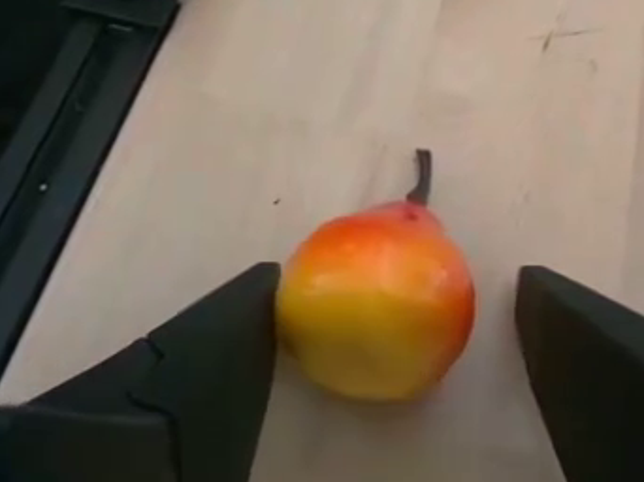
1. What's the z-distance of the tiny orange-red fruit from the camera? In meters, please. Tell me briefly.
Depth: 0.086 metres.
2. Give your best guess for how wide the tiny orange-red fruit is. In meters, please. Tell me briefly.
Maybe 0.029 metres.
